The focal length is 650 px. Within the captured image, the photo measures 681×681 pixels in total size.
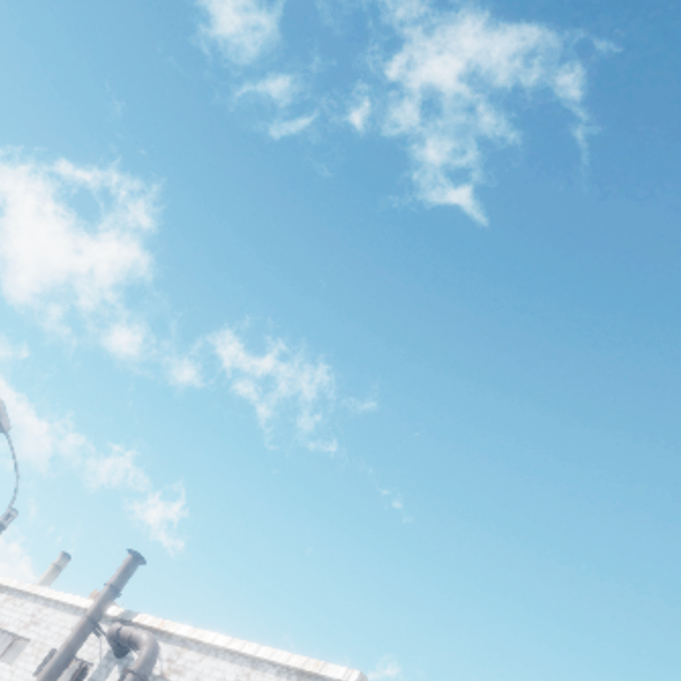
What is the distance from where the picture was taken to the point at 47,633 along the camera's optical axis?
25525 mm

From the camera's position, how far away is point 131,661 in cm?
2231

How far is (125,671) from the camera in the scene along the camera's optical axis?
22066mm

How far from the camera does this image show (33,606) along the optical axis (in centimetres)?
2734

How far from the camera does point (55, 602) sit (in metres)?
26.8

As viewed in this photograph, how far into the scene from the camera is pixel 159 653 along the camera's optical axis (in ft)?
72.3

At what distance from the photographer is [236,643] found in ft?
67.5

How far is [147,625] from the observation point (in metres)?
22.9

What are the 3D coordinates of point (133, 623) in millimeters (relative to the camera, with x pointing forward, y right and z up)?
(23499, -7522, -9785)

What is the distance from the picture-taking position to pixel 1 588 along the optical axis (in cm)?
2967
